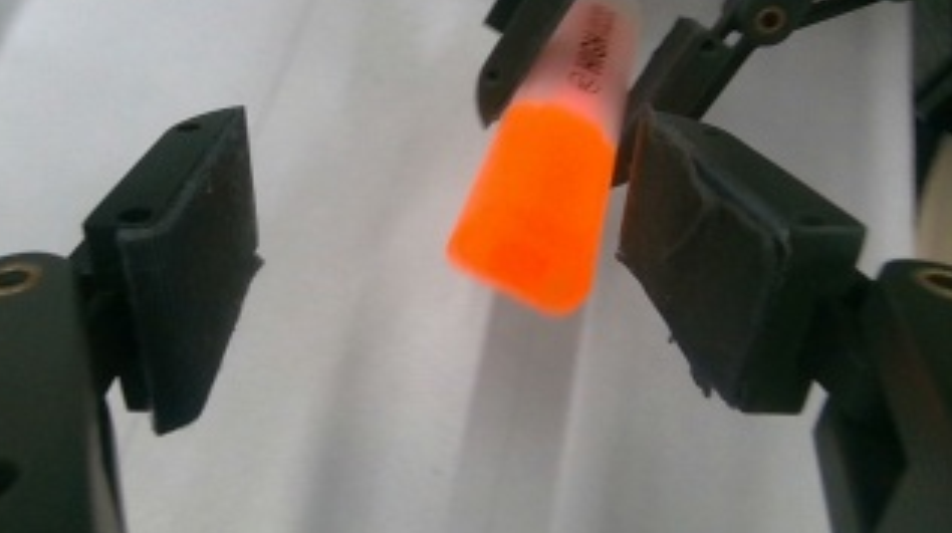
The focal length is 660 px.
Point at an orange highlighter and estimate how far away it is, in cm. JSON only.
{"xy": [522, 242], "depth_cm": 11.1}
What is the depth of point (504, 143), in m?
0.127
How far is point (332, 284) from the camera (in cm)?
17.9
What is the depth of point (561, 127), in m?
0.128
